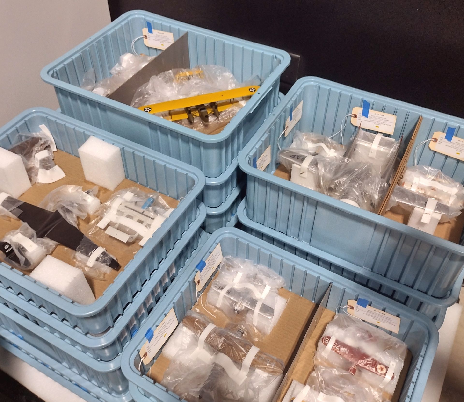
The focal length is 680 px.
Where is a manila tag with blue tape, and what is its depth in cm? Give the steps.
Location: (158, 337)
Endpoints: (142, 361), (175, 312)
Size in the image = √((175 - 142)² + (361 - 312)²) = 59 px
True size ≈ 12.7 cm
Depth = focal length × true size / size in the image = 680 × 12.7 / 59 = 146.4 cm
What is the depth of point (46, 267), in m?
1.390
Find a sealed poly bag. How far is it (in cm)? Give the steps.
Location: (131, 215)
Endpoints: (91, 224), (172, 208)
Size in the image = √((172 - 91)² + (224 - 208)²) = 83 px
True size ≈ 18.5 cm
Depth = focal length × true size / size in the image = 680 × 18.5 / 83 = 151.6 cm
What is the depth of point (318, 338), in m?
1.571
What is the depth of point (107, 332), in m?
1.384
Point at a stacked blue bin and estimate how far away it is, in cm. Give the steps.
Location: (163, 129)
Endpoints: (67, 53), (252, 135)
Size in the image = √((252 - 67)² + (135 - 53)²) = 202 px
True size ≈ 49.4 cm
Depth = focal length × true size / size in the image = 680 × 49.4 / 202 = 166.3 cm
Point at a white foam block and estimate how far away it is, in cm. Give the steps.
Location: (64, 279)
Endpoints: (38, 264), (94, 298)
Size in the image = √((94 - 38)² + (298 - 264)²) = 66 px
True size ≈ 13.3 cm
Depth = focal length × true size / size in the image = 680 × 13.3 / 66 = 137.0 cm
